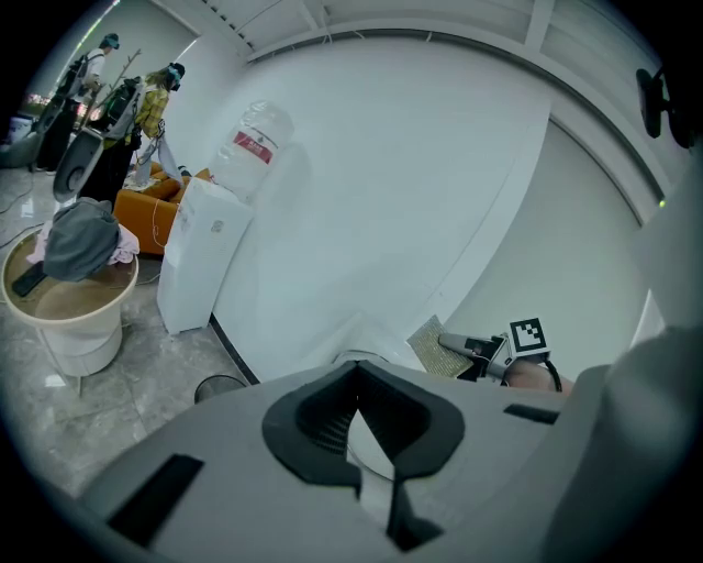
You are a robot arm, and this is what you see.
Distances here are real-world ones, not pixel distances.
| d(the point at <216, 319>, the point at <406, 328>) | 45 inches |
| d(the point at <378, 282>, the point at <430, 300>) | 8 inches |
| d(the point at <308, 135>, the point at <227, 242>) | 28 inches |
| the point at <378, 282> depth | 23 inches |
